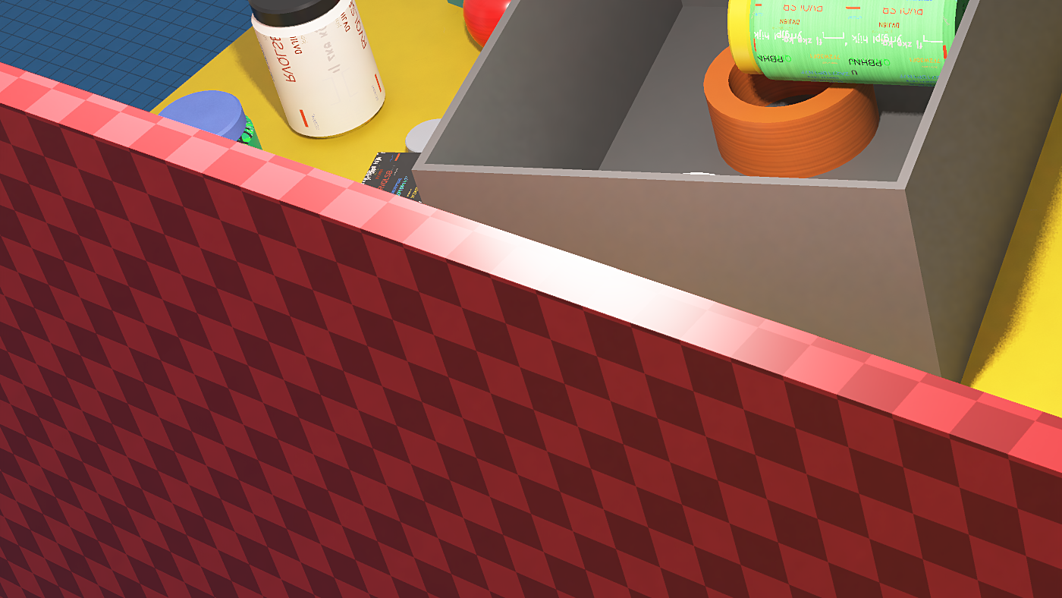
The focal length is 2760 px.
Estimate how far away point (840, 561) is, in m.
0.914
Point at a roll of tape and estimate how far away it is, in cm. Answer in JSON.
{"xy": [787, 129], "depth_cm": 177.2}
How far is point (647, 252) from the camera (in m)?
1.596
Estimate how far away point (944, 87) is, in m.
1.555
